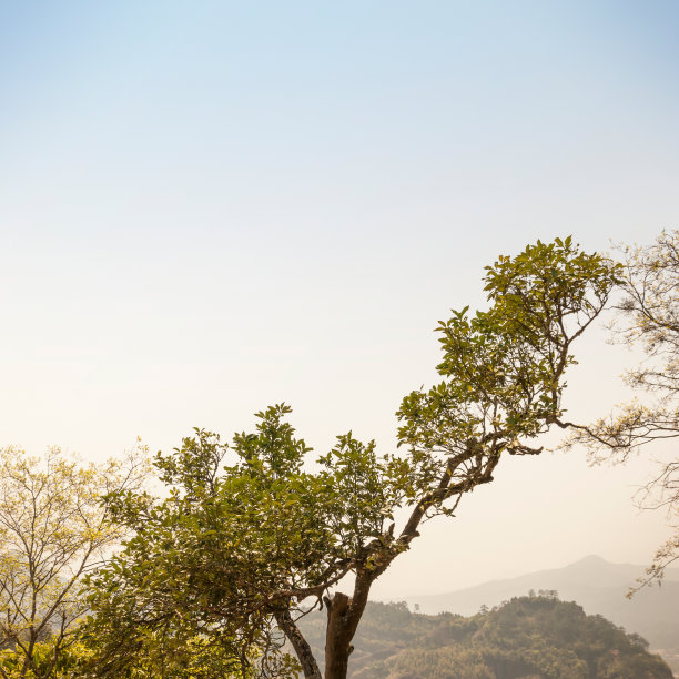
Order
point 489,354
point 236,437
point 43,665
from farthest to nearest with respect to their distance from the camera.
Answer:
1. point 43,665
2. point 236,437
3. point 489,354

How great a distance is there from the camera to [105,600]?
245 inches

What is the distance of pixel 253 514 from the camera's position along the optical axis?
5.95 metres

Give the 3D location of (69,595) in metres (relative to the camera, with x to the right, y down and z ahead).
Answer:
(-9.29, 8.79, 15.27)

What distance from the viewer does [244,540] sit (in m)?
5.87

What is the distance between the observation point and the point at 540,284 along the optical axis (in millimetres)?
7535

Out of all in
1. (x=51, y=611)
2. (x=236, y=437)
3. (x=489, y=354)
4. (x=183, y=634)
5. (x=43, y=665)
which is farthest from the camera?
(x=51, y=611)

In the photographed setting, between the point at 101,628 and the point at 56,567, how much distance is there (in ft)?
39.2

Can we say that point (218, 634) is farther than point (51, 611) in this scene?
No

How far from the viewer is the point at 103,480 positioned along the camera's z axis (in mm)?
16547

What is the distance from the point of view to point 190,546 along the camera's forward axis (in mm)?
5699

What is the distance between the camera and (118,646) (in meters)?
6.16

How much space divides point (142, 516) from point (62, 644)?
6.04 meters

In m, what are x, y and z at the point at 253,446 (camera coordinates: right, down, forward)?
(-1.80, 2.24, 9.29)

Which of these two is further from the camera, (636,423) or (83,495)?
(83,495)

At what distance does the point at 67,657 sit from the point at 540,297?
14.3m

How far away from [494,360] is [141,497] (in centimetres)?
745

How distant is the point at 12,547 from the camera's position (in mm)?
15727

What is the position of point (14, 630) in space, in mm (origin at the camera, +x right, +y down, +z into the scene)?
(-9594, 8610, 13125)

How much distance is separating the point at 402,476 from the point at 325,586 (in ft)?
6.65

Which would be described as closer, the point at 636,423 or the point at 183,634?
the point at 183,634

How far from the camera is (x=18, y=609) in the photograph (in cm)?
1412

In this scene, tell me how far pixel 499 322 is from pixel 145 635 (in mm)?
7341
